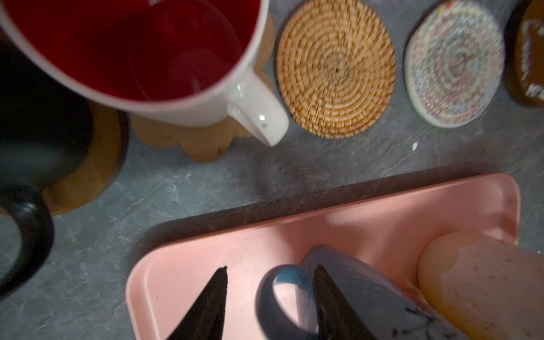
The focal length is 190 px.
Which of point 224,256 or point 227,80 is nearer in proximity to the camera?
point 227,80

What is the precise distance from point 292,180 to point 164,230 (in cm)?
11.1

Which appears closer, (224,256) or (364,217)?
(224,256)

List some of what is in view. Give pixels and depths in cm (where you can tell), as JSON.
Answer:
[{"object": "brown disc", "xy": [97, 164], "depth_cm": 13.1}, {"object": "black mug", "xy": [38, 118]}]

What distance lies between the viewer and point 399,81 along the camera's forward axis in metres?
0.177

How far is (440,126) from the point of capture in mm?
185

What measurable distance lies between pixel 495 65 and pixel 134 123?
324 millimetres

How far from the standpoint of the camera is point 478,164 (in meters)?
0.205

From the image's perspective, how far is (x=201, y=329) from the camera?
0.205 ft

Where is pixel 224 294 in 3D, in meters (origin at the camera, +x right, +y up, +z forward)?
(-0.021, -0.054, 0.087)

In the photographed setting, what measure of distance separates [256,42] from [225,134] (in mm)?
87

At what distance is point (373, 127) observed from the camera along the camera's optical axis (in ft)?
0.584

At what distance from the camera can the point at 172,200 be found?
15.3 cm

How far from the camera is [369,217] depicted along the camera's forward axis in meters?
0.184

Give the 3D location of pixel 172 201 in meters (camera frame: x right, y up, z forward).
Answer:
(-0.078, -0.024, 0.153)

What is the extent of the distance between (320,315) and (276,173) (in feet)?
0.332

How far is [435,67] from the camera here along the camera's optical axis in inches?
6.87

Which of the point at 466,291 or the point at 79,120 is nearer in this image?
the point at 79,120
